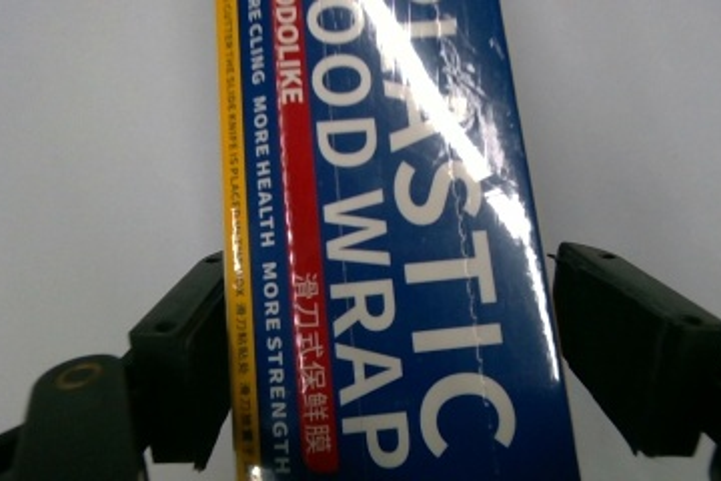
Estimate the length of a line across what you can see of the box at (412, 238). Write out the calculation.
Actual span ≈ 4.6 cm
Endpoints: (226, 245), (537, 234)
Span in pixels = √((537 − 226)² + (245 − 234)²) = 311 px
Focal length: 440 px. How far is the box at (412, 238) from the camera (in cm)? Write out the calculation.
Depth = focal length × actual span ÷ span in pixels = 440 × 4.6 ÷ 311 = 6.5 cm
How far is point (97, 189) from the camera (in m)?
0.138
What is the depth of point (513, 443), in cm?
6.1
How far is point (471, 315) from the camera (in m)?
0.063
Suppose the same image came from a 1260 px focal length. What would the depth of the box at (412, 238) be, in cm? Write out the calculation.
Depth = focal length × actual span ÷ span in pixels = 1260 × 4.6 ÷ 311 = 18.6 cm
